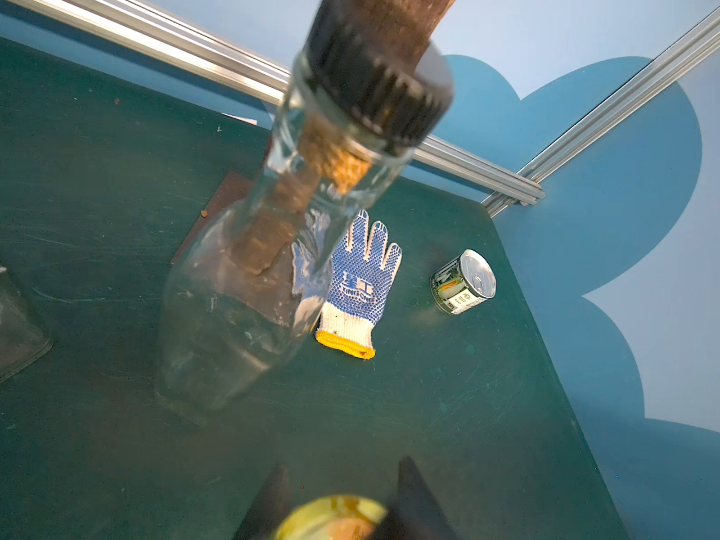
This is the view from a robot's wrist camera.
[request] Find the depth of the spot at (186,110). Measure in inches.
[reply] Approx. 14.2 in
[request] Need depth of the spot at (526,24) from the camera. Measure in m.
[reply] Approx. 0.424 m
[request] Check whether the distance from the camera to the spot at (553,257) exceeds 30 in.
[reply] No
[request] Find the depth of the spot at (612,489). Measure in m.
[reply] Approx. 0.507 m
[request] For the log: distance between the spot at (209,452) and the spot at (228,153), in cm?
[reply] Approx. 30.3 cm
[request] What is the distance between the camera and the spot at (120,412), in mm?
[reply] Approx. 204 mm
